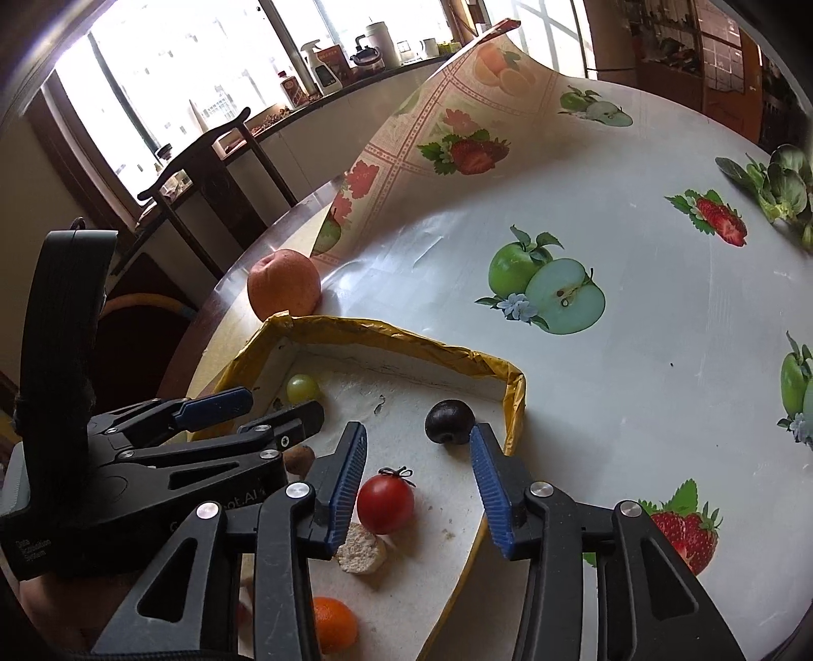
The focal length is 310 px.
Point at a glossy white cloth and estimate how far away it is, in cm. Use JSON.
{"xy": [635, 254], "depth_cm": 18.2}
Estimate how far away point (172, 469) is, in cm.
7.6
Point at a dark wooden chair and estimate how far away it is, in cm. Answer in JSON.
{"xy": [204, 168], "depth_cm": 71.6}
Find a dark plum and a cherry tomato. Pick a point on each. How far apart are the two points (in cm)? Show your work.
Dark plum: pixel (450, 421), depth ≈ 16.2 cm
Cherry tomato: pixel (385, 504), depth ≈ 14.2 cm
Offset across the image ≈ 5.1 cm
Depth offset = 16.2 − 14.2 = 2.0 cm
Total distance = √(offset across the image² + depth offset²) = √(5.1² + 2.0²) = 5.5 cm
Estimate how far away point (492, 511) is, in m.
0.08
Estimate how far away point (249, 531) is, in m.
0.06
